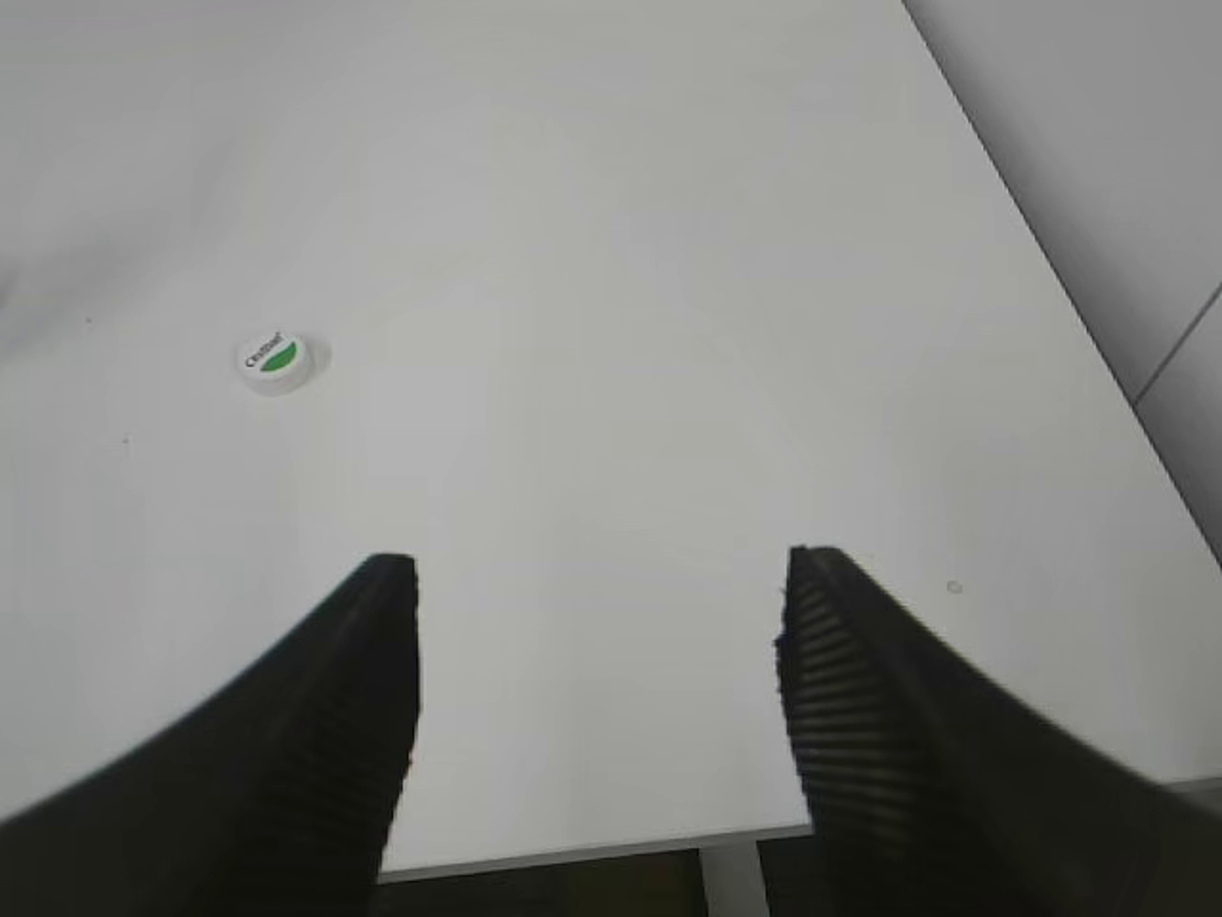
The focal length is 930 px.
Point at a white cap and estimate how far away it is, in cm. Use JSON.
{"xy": [273, 362], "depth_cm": 43.6}
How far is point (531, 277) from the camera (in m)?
0.486
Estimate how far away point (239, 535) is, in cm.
38.6
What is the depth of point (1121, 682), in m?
0.366
